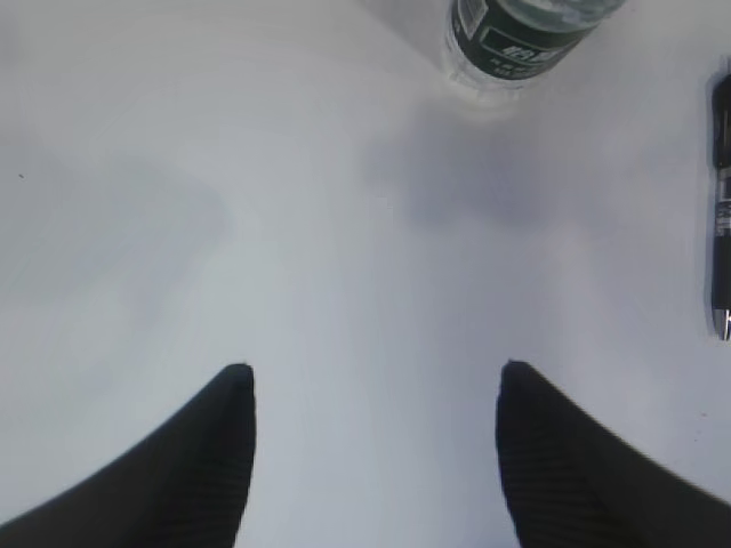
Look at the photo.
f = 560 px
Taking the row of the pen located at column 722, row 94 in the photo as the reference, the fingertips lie below it.
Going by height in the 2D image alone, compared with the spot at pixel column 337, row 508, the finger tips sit higher.
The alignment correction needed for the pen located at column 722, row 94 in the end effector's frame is 6.8in right and 1.8in up.
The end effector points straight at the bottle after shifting 2.0in right and 2.8in up.
